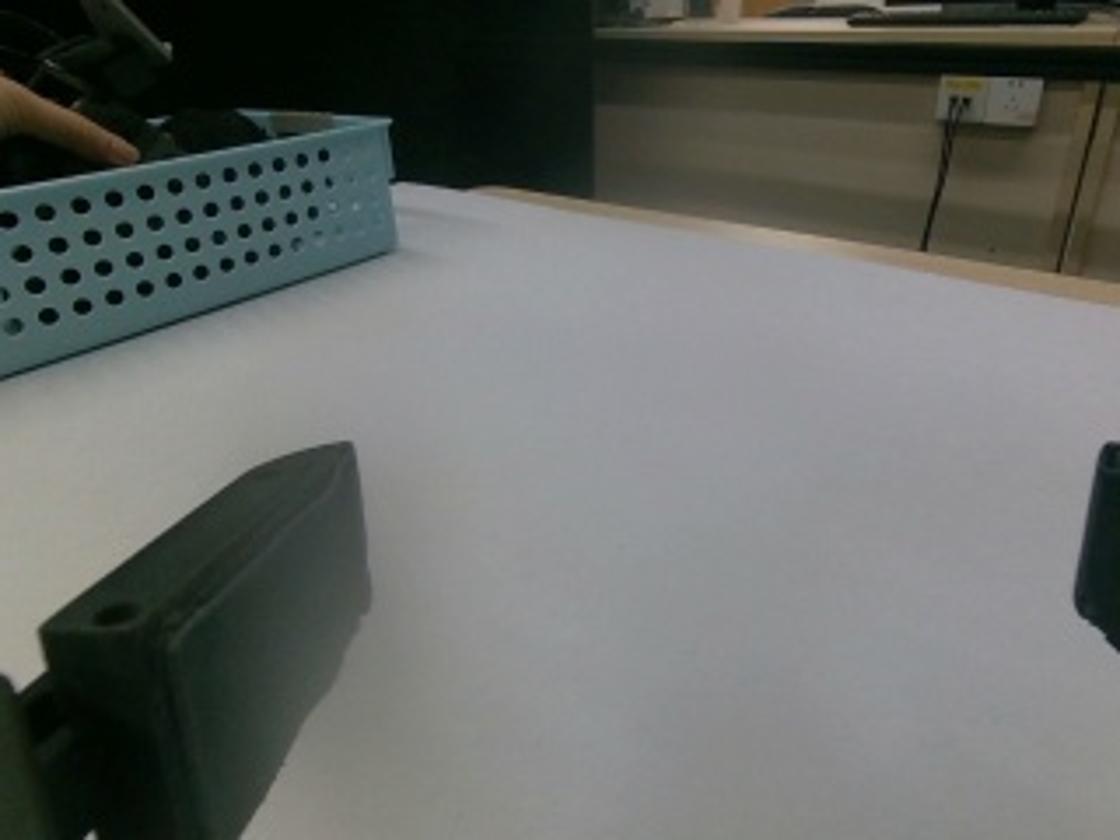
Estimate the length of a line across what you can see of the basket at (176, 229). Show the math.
Actual size: about 8.0 cm
Opposite edges: (124, 168), (167, 323)
Size in pixels = sqrt((167 - 124)^2 + (323 - 168)^2) = 161 px
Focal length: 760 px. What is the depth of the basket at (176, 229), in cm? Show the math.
Depth = focal length * actual size / size in pixels = 760 * 8.0 / 161 = 37.8 cm
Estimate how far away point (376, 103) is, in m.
1.043
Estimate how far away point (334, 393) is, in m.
0.340
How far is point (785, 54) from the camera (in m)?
1.470
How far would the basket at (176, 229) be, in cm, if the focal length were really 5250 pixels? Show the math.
Depth = focal length * actual size / size in pixels = 5250 * 8.0 / 161 = 260.9 cm
